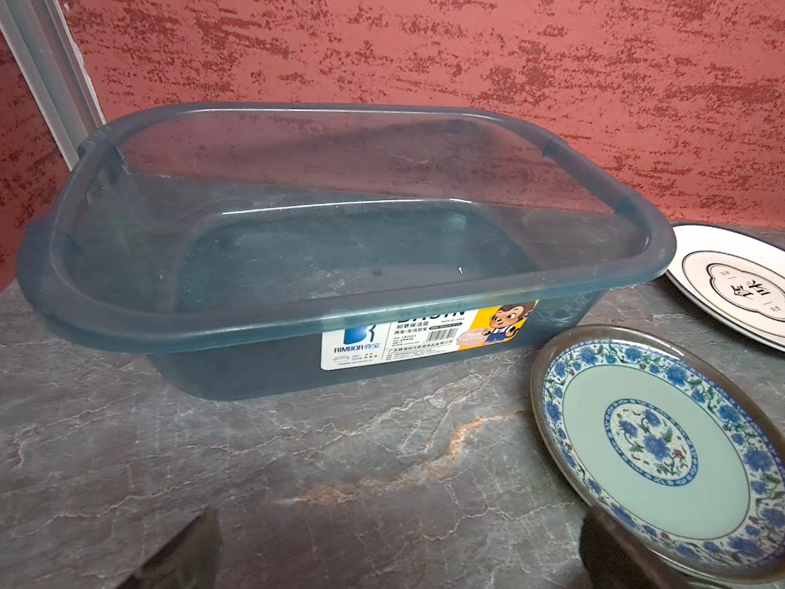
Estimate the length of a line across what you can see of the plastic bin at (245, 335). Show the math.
Real size ≈ 33.6 cm
Edge pixels: (18, 251), (674, 251)
Size in pixels = 674 − 18 = 656 px
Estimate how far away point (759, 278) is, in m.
0.36
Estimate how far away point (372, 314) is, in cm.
16.2
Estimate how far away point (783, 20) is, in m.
0.34
